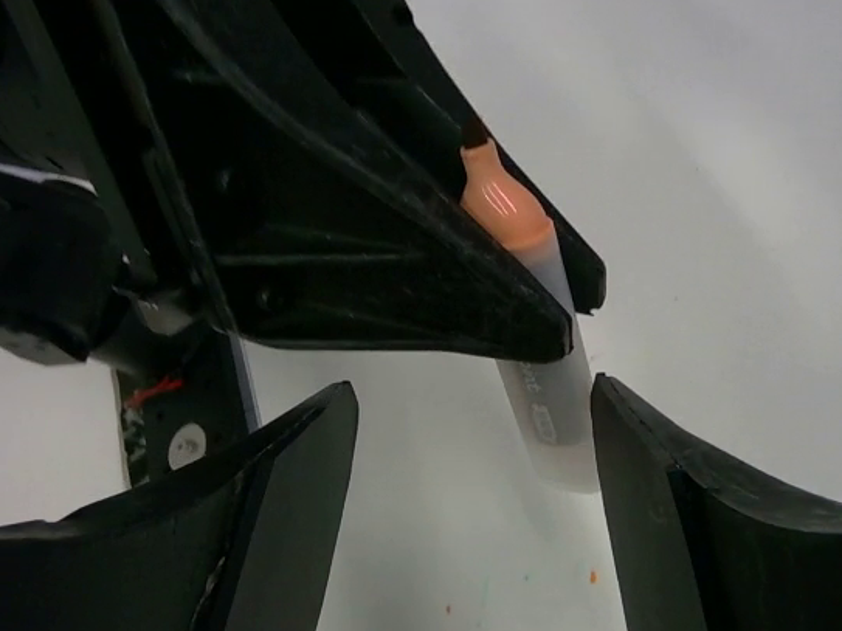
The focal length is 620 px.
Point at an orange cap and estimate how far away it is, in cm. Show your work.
Location: (496, 200)
Edges: (461, 152), (533, 246)
Span in pixels = √((533 - 461)² + (246 - 152)²) = 118 px
Real span ≈ 2.5 cm
Distance from the camera = focal length × real span / span in pixels = 620 × 2.5 / 118 = 13.1 cm
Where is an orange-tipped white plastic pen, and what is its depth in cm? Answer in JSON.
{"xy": [551, 393], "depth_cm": 14.8}
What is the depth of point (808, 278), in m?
0.269
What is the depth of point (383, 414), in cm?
33.1
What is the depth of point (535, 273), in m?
0.131
